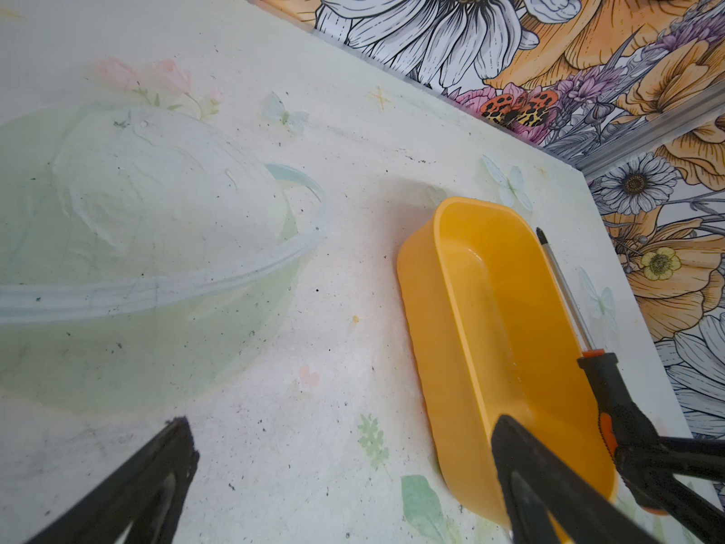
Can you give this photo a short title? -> Workspace beside floral wallpaper
I'm checking: the point at (487, 384) further than 0.7 m from the camera? -> No.
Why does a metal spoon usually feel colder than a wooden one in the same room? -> Metal conducts heat away from your hand faster than wood does.
The point at (657, 391) — depth? Measure in m. Just the number. -> 0.534
What's the distance from my viewpoint to the point at (382, 425)? Measure in m. Just the number. -> 0.236
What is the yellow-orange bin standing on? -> It is standing on a pale surface with faded printed decorations.
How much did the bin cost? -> The photo doesn't show what the bin cost, so I can't tell.
The screwdriver at pixel (608, 386) or the bin at pixel (475, 301), farther from camera? -> bin
